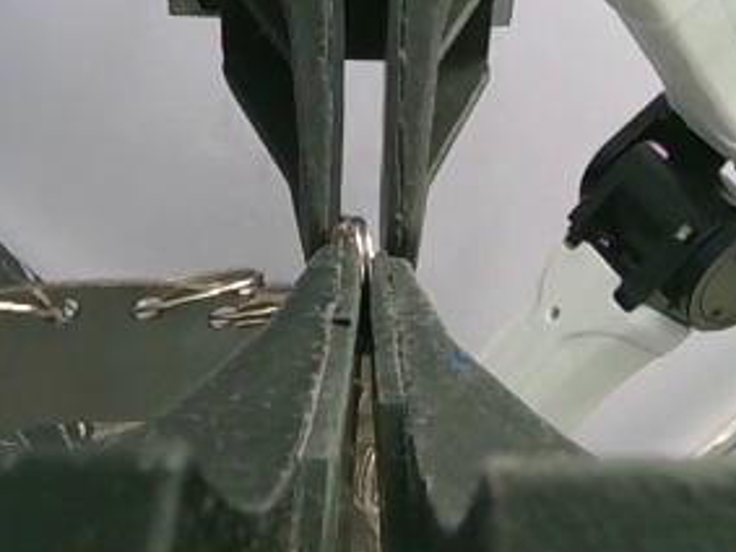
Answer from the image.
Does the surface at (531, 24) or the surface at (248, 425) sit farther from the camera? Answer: It's the surface at (531, 24).
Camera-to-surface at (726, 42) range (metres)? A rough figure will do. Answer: Its depth is about 0.40 meters.
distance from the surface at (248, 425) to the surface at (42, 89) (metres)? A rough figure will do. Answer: About 0.77 meters, straight-line.
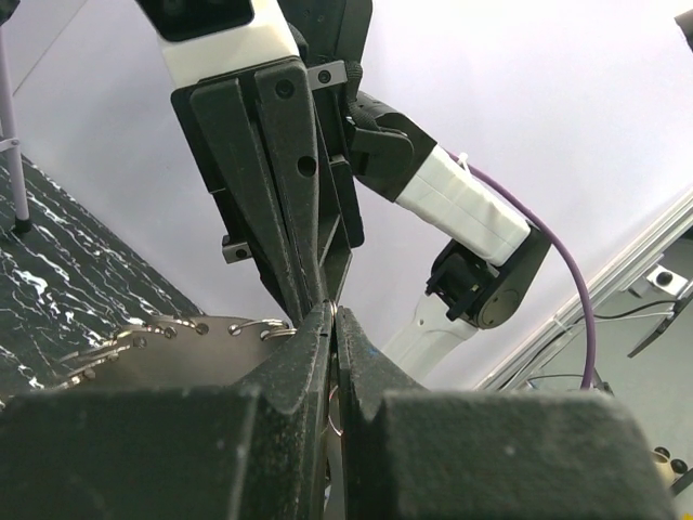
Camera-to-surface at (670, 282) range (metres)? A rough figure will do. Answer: Its depth is about 0.75 meters.
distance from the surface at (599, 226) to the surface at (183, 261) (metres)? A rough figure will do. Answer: About 0.79 meters, straight-line.
